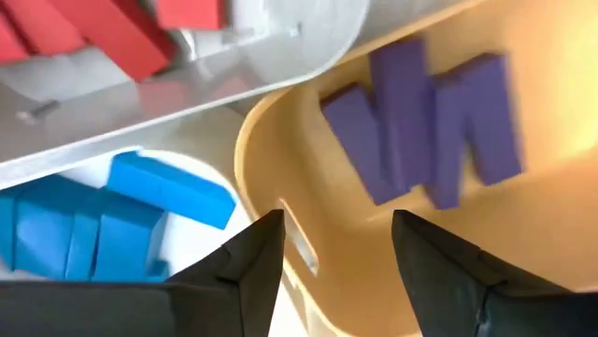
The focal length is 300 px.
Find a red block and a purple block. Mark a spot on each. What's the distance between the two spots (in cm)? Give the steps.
Red block: at (119, 27), depth ≈ 13.4 cm
Purple block: at (402, 80), depth ≈ 15.7 cm
Gap across the image ≈ 13.5 cm
Depth gap = 15.7 − 13.4 = 2.3 cm
Total distance = √(gap across the image² + depth gap²) = √(13.5² + 2.3²) = 13.7 cm
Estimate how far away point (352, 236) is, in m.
0.213
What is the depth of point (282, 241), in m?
0.097
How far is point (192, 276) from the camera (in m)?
0.061
